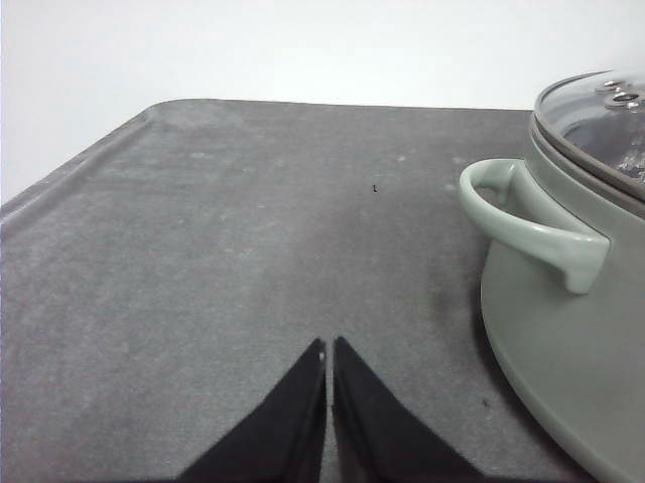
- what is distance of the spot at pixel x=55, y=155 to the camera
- 791 millimetres
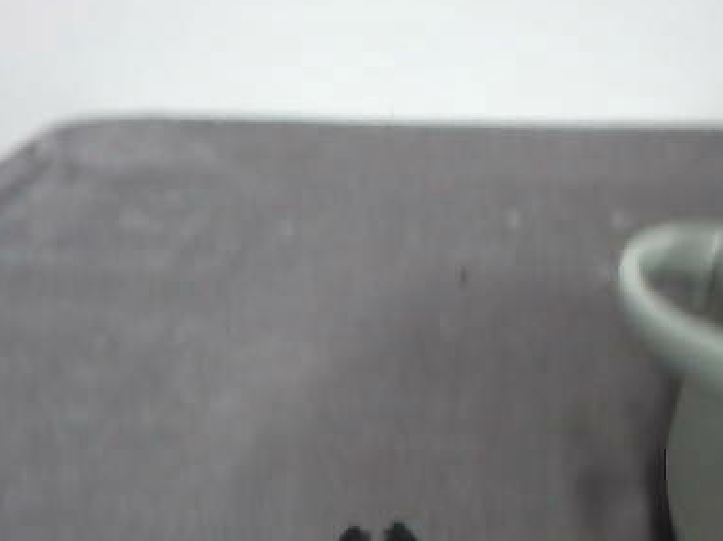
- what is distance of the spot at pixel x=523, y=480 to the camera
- 324 millimetres
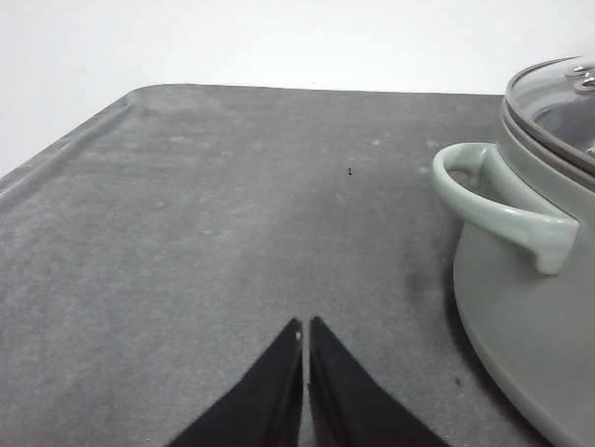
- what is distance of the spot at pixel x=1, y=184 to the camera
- 443 millimetres
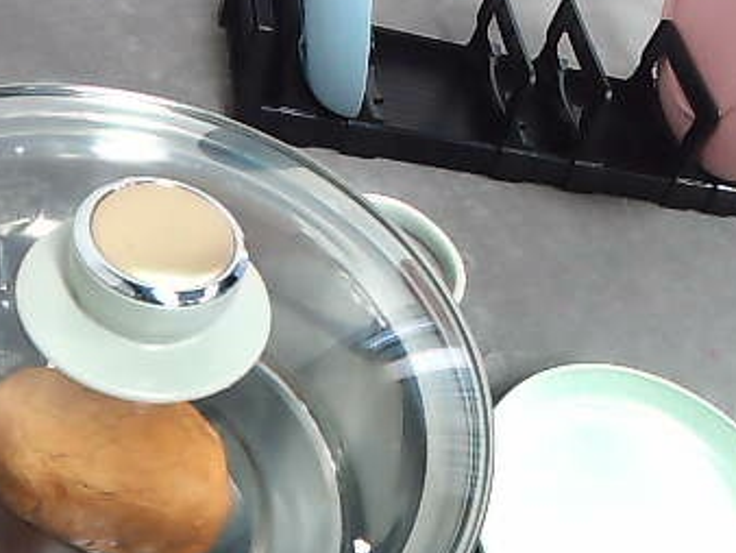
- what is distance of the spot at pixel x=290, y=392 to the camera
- 432 millimetres
